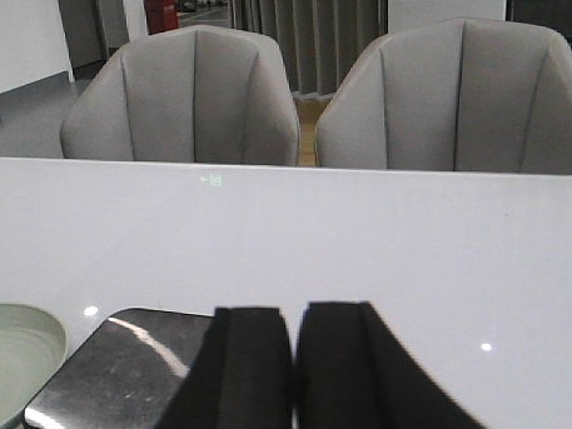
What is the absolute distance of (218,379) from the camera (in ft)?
0.292

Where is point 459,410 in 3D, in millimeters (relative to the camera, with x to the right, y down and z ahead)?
(22, 25, 81)

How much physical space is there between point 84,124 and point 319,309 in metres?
1.188

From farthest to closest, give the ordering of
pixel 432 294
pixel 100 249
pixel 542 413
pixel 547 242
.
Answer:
1. pixel 100 249
2. pixel 547 242
3. pixel 432 294
4. pixel 542 413

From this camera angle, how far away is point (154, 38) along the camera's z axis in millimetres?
1272

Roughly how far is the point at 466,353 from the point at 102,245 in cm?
43.9

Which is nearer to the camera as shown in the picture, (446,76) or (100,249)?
(100,249)

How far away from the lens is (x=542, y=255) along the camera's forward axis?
2.125ft

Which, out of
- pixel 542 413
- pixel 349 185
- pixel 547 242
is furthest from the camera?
pixel 349 185

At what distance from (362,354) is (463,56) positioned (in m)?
1.117

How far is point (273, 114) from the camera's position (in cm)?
113.8

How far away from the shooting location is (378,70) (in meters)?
1.140

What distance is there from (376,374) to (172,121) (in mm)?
1232

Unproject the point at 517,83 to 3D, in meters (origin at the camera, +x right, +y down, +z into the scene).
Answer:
(0.400, -0.227, 1.064)

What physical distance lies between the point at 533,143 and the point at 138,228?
26.70 inches

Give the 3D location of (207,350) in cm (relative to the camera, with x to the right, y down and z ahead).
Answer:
(-1.2, 2.1, 9.7)

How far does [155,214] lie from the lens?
812 millimetres

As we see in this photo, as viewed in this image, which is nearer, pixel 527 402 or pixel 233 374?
pixel 233 374

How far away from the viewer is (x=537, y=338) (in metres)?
0.527

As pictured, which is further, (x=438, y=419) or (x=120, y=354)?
(x=120, y=354)

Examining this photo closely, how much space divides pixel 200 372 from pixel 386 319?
48.9 cm

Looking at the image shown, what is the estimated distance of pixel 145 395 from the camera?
43.9cm

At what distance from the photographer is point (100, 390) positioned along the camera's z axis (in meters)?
0.448
